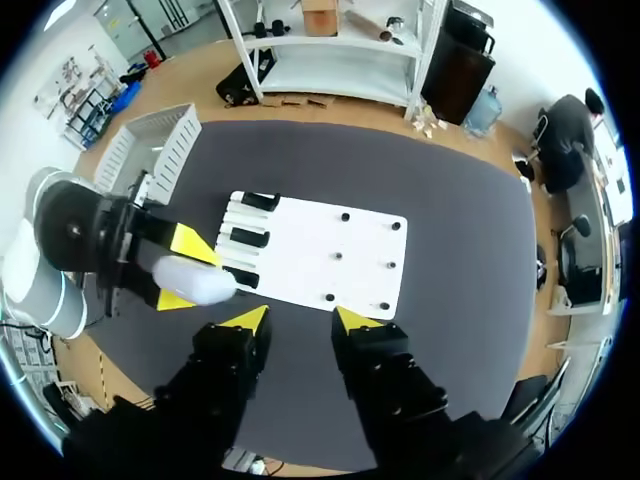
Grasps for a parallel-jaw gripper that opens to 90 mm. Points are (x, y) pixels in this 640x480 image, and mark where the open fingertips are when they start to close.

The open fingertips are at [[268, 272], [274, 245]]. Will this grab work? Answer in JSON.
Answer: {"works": false, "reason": "finger_hits_object"}

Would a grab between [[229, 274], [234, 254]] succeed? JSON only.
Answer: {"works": false, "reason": "misses"}

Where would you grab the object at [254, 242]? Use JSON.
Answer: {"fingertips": [[251, 253], [258, 228]]}

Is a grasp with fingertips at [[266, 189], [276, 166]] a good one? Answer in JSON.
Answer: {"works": false, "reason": "misses"}

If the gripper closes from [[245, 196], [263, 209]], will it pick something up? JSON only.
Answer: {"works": false, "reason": "finger_hits_object"}

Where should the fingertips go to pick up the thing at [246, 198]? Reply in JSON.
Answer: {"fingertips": [[259, 216], [267, 192]]}

